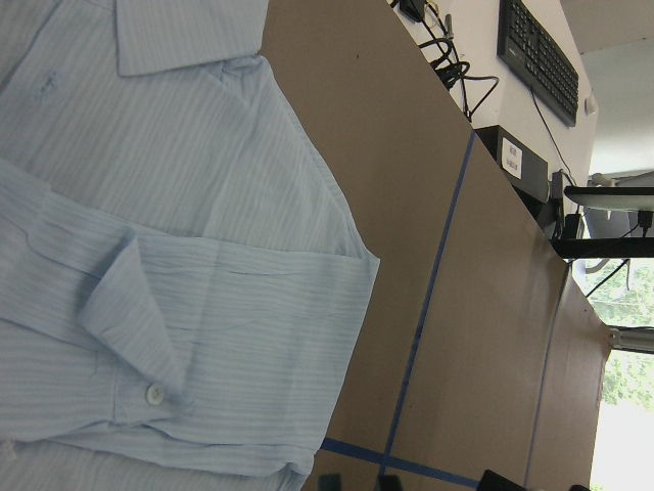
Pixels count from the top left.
How big is the depth gap between the point at 185,196 and the point at 88,234 (cm)?

4.4

Please tell me the depth of the button at 153,394 as seen from the camera. Measure in cm.

28.2

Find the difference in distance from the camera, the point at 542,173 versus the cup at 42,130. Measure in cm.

Not in the image.

The point at 402,255 — depth (cm)?

48.3

